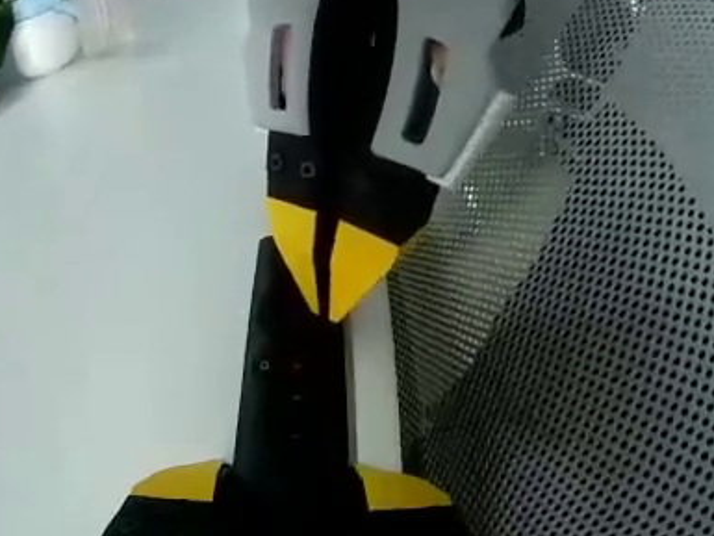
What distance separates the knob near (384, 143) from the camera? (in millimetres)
Not in the image.
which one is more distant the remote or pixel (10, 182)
pixel (10, 182)
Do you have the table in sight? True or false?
True.
